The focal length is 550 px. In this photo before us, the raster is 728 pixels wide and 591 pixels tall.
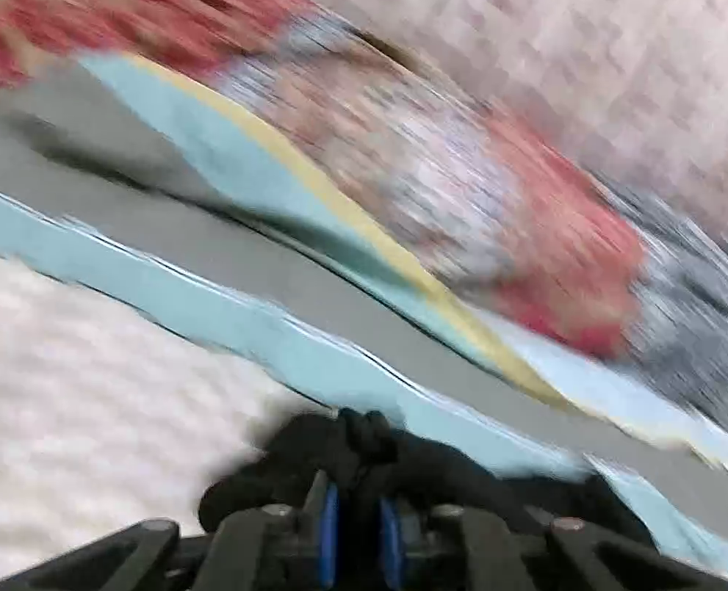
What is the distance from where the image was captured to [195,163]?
24.23 inches

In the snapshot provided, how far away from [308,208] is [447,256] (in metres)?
0.181

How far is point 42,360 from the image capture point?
355 millimetres

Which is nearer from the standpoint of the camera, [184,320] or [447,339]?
[184,320]

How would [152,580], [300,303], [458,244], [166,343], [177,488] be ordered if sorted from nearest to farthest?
[152,580] → [177,488] → [166,343] → [300,303] → [458,244]

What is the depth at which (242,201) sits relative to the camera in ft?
2.034

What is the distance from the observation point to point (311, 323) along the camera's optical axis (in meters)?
0.544

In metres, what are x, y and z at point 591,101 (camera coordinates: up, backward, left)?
(0.500, -1.231, -0.566)

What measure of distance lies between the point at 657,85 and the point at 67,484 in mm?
1452

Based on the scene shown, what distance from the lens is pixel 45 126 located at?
1.815 feet

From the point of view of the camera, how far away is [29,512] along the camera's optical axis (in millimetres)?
258

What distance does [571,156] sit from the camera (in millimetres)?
1321

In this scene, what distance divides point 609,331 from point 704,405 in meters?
0.272

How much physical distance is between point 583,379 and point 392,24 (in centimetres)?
91.0

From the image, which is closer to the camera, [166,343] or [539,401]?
[166,343]

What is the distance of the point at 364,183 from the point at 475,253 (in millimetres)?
164

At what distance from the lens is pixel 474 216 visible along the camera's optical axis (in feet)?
2.237

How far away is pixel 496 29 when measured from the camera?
1158 mm

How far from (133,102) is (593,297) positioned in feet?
2.208

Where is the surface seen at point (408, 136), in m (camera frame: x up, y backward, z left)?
(0.223, -0.739, -0.062)

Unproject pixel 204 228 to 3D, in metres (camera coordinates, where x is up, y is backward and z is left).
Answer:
(0.077, -0.593, 0.178)

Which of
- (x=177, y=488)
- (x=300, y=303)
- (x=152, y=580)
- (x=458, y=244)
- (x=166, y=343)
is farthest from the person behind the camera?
(x=458, y=244)

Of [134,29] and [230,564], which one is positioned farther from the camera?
[134,29]
